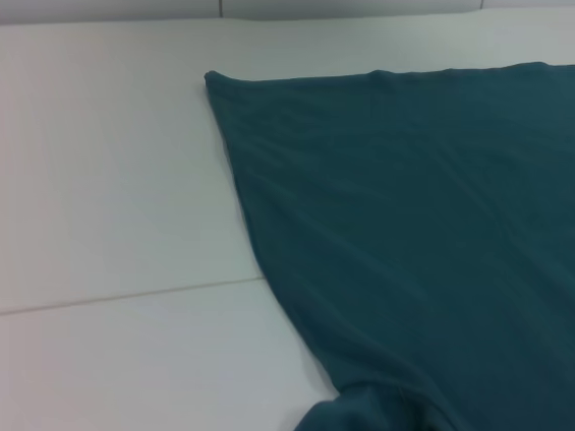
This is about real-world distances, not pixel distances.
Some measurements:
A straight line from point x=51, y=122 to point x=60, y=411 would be 33.3 cm long.
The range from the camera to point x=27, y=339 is 30.9 cm.
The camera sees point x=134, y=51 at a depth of 72.2 cm.
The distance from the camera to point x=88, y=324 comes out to 31.8 cm.
